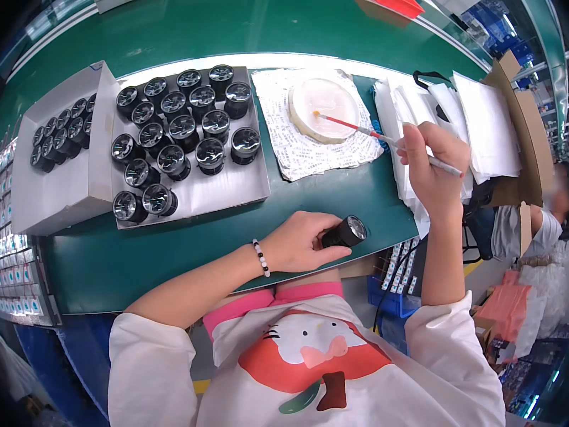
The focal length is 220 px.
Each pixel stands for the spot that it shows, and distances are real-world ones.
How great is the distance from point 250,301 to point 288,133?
0.342 metres

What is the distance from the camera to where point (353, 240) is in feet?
0.832

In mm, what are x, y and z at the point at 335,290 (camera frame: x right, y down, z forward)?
(127, 193, 516)

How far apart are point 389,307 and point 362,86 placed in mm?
1076

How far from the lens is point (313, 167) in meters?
0.319

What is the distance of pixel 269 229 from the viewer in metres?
0.294

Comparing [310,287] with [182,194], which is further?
[310,287]

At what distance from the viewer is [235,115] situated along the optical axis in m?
0.281

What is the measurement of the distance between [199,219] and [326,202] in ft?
0.604

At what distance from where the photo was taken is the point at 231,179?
28.8 centimetres

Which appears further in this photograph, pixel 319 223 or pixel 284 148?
pixel 284 148

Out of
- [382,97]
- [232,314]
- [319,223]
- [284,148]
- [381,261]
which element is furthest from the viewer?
[381,261]

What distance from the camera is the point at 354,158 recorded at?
34.1 centimetres

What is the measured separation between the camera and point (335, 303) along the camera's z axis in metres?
0.457

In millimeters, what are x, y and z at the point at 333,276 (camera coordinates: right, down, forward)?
(124, 159, 529)

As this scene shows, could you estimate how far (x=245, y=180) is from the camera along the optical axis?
0.292 metres

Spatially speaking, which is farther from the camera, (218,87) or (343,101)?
(343,101)

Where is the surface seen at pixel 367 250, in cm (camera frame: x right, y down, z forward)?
(13.7, 6.2, 34.1)

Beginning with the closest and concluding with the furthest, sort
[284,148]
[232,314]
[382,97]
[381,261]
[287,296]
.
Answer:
[284,148]
[382,97]
[232,314]
[287,296]
[381,261]

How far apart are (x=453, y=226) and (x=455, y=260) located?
56 millimetres

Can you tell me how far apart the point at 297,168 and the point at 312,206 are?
0.060 metres

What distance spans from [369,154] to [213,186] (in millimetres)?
260

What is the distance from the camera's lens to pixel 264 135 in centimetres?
30.8
